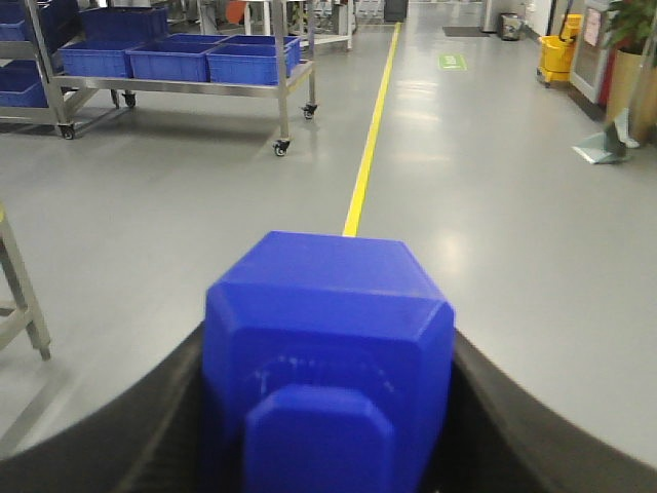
Tell me if the point at (502,458) is nearer to the camera than 0.15 m.
Answer: yes
Tell me if the point at (84,269) is nearer to the camera than 3 m.
Answer: yes
Tell me if the point at (254,467) is nearer to the camera than 0.2 m.
Answer: yes
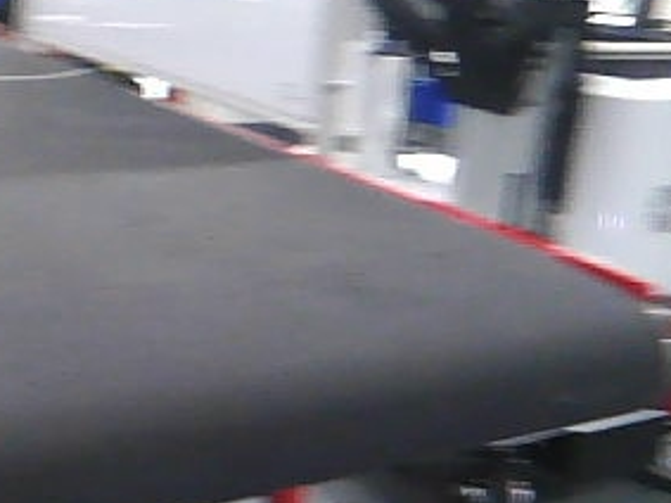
Tell me if the point at (539,131) is nearer to the camera than 0.99 m.
Answer: no
Tell me if the point at (53,153) is nearer to the camera than 2 m.
Answer: yes
Tell me if the point at (162,167) is nearer to the camera than 2 m.
Answer: yes
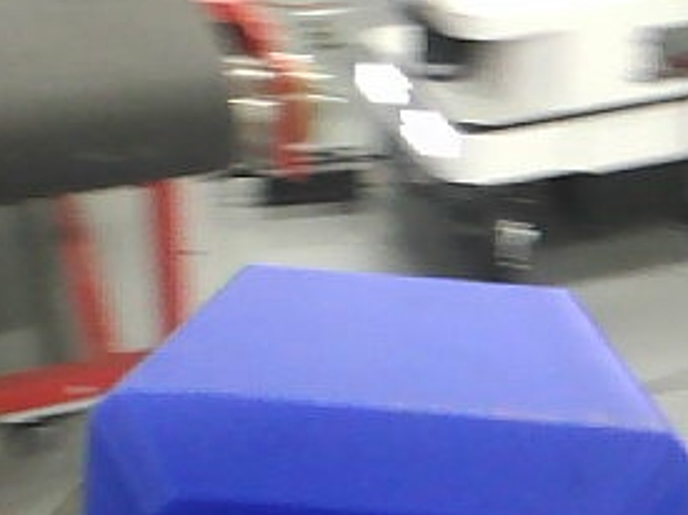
Tell me if the point at (63,441) is nearer to the camera than 4 m.
Answer: yes
Tell me if the point at (266,511) is nearer to the camera than 0.04 m.
Answer: no
Tell me if the point at (491,458) is nearer to the camera than 0.07 m.
Answer: no
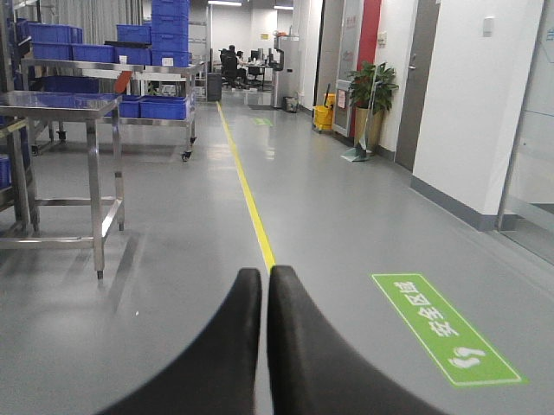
Tell me if the point at (273,320) is nearer to the camera than 0.072 m.
Answer: no
Tell me if the point at (505,26) is nearer to the camera than 1.6 m.
Answer: no
Tell me if the point at (465,47) is nearer to the camera than 7.4 m.
Answer: yes
